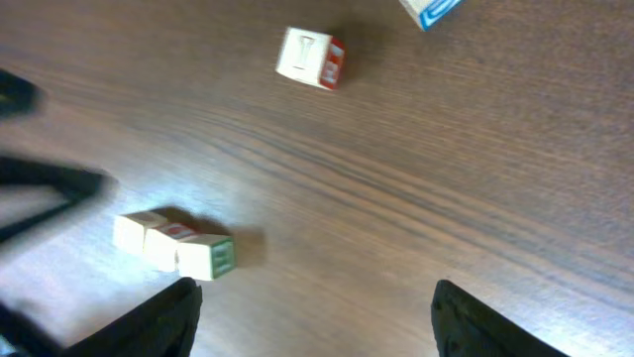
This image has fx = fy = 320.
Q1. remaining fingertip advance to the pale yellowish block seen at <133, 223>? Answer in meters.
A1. 0.170 meters

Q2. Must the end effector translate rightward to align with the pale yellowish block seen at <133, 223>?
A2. no

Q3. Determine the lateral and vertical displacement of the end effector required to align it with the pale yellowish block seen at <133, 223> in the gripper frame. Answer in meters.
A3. 0.163 meters left, then 0.085 meters down

